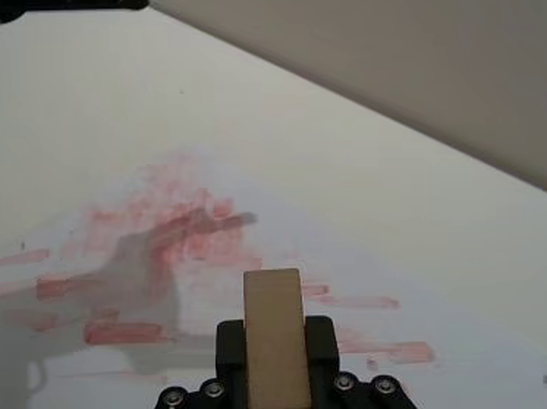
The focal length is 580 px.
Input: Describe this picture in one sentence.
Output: A light brown block sits in a black gripper above a pale surface covered in smeared red marks, with a shadow falling across it.
Input: does pixel 279,346 sit closer to the lens than pixel 27,79 does
Return a boolean.
Output: true
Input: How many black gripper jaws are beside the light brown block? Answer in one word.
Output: Two
Input: Give me the range from the camera to the red-marked paper seen at 160,261. A rough figure will do. Use a full sentence.
Output: The red-marked paper seen at 160,261 lies at roughly 35 cm from the camera.
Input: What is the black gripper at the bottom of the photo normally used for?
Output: It is used to grasp and move objects.
Input: Can you see whether the spot seen at 274,352 or pixel 9,307 is farther from the camera? Use a full sentence.
Output: Of the spot seen at 274,352 and pixel 9,307, the one with the larger depth is pixel 9,307.
Input: Are the camera and pixel 148,63 less than 20 cm apart? Return a boolean.
Output: false
